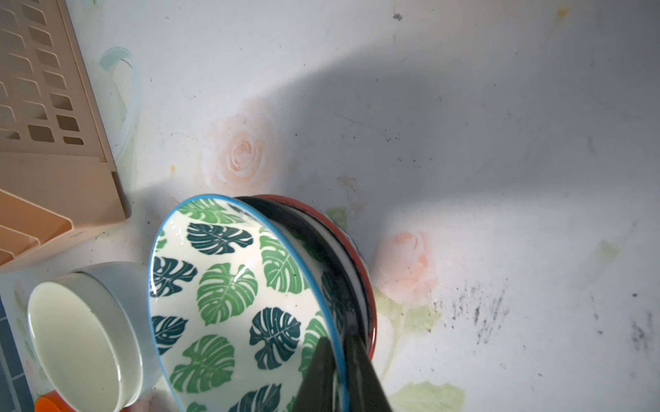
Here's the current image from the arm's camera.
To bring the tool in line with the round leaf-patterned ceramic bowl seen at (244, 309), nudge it left.
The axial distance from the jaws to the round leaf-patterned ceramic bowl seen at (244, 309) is 46 mm.
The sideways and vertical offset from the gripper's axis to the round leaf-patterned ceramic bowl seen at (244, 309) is 59 mm left and 32 mm down.
